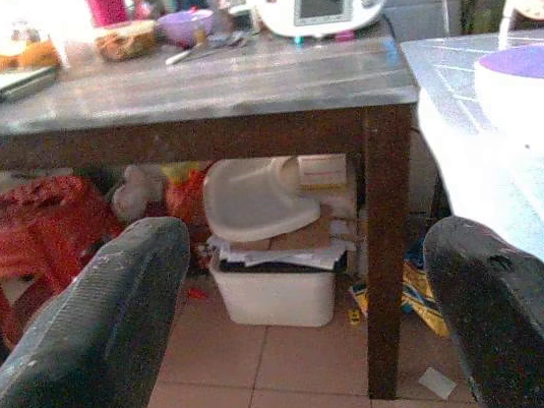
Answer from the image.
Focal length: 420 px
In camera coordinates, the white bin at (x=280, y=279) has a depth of 102.8 cm.
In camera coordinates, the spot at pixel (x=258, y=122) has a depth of 59.4 cm.
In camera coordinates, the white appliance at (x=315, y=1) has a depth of 86.3 cm.
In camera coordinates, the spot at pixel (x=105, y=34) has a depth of 95.4 cm.
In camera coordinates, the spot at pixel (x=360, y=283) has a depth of 111.2 cm.
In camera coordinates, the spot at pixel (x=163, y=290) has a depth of 8.2 cm.
